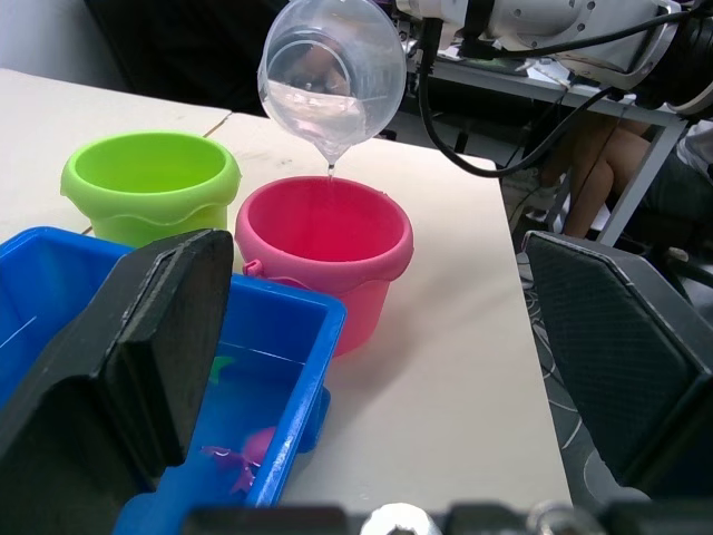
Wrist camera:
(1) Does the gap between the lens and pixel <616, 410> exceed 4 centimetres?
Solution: Yes.
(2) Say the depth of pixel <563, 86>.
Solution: Maybe 100.2 centimetres.
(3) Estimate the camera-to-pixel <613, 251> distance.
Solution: Roughly 7.6 centimetres.
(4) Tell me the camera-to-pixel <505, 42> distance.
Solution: The camera is 30.6 centimetres from pixel <505, 42>.
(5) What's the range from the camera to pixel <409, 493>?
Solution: The camera is 23.4 centimetres from pixel <409, 493>.
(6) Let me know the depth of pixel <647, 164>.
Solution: The depth is 106.5 centimetres.
